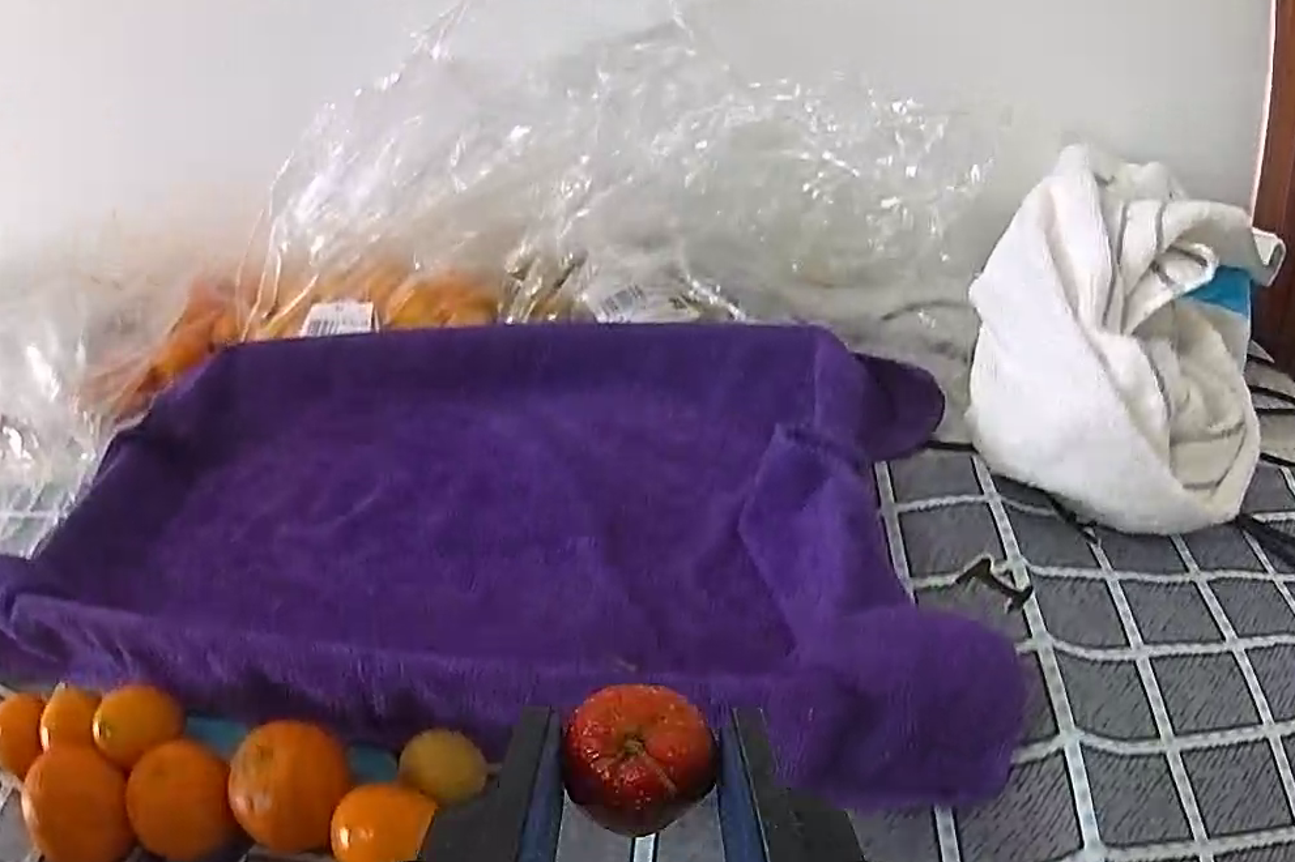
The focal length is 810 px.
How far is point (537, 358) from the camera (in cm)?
38.2
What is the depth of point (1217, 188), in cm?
42.6
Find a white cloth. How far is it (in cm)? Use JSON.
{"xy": [1115, 401], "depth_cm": 25.4}
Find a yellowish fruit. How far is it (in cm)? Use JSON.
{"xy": [439, 760], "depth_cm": 22.1}
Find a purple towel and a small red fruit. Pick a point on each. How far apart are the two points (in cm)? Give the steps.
Purple towel: at (380, 537), depth ≈ 31.9 cm
Small red fruit: at (635, 743), depth ≈ 11.1 cm
Gap in the image plane ≈ 10.8 cm
Depth gap = 31.9 − 11.1 = 20.8 cm
Distance = √(gap in the image plane² + depth gap²) = √(10.8² + 20.8²) = 23.4 cm
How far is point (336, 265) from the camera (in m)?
0.451
